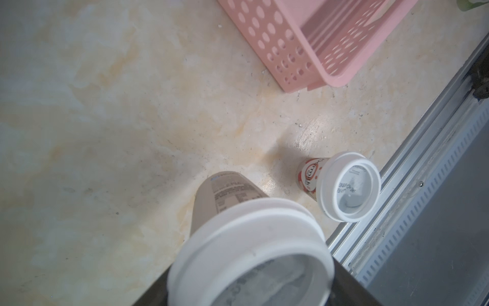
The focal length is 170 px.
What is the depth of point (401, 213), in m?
0.305
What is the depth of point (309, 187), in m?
0.201
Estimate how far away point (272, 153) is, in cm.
22.1
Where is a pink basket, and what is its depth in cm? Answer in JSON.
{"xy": [331, 26], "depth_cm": 21.8}
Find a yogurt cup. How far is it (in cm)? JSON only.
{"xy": [340, 180], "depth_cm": 16.2}
